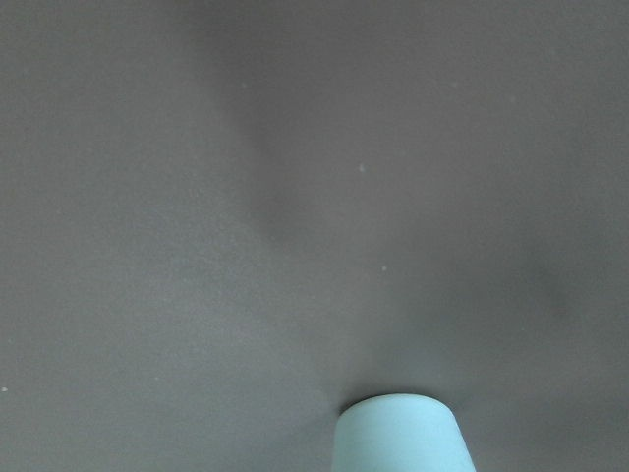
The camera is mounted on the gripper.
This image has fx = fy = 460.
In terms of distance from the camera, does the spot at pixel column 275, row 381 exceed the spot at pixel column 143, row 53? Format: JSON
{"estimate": true}
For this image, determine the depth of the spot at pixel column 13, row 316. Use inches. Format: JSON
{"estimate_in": 6.6}
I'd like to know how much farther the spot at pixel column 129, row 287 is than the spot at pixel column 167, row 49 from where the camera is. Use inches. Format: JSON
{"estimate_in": 2.2}
